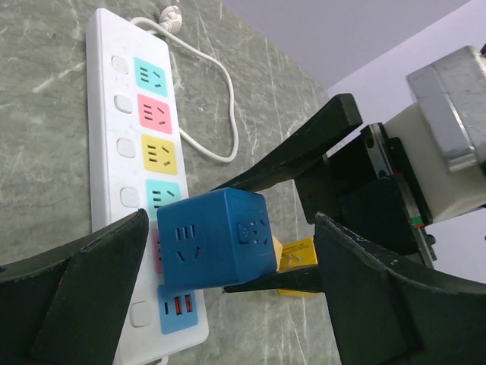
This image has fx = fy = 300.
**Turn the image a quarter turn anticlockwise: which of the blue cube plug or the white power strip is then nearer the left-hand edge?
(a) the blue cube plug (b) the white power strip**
(b) the white power strip

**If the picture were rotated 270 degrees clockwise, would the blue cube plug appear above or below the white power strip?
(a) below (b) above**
(b) above

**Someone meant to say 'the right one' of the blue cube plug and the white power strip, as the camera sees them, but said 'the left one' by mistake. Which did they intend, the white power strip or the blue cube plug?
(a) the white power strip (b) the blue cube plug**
(b) the blue cube plug

